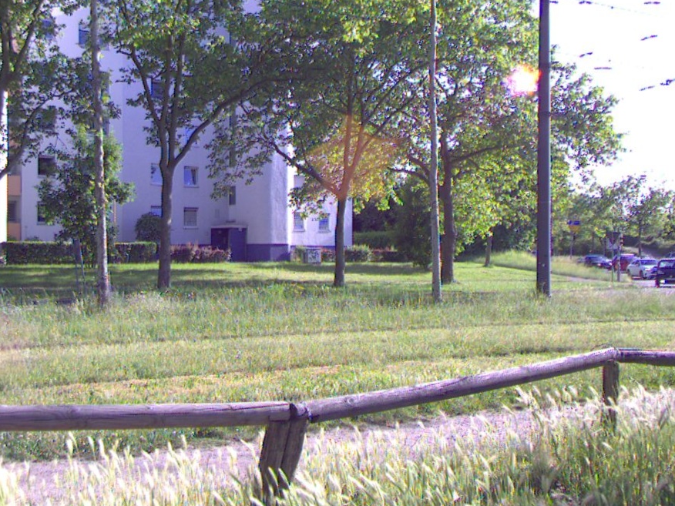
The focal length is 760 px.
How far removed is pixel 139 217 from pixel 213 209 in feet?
25.0

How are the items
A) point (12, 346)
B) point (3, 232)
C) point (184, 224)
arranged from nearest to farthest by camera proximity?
point (12, 346)
point (3, 232)
point (184, 224)

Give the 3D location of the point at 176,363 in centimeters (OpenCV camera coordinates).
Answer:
(-181, 119, 835)

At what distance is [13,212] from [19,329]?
3647 centimetres

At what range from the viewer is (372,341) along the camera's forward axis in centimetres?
1039

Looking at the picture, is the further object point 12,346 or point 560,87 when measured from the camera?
point 560,87

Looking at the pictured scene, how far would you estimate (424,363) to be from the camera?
9.03 m

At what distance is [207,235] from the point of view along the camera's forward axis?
174 feet

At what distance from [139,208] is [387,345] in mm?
41272

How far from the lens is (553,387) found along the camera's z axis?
7952mm

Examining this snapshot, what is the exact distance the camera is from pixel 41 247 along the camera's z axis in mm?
39603

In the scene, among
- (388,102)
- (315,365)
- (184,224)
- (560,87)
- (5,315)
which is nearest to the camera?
(315,365)

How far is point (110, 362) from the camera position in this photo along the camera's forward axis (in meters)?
8.22

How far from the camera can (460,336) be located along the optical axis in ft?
37.4

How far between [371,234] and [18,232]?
34435 millimetres

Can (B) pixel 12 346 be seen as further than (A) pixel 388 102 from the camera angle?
No

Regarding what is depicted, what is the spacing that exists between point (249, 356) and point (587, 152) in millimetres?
28291

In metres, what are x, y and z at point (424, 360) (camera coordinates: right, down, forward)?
(1.00, 1.21, 9.27)

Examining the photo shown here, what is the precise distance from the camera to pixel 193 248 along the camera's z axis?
152ft

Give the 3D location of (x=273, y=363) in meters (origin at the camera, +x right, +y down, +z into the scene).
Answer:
(-0.75, 1.23, 8.73)

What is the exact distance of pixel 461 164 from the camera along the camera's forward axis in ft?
133

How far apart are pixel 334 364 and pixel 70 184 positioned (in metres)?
29.4

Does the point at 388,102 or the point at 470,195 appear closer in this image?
the point at 388,102
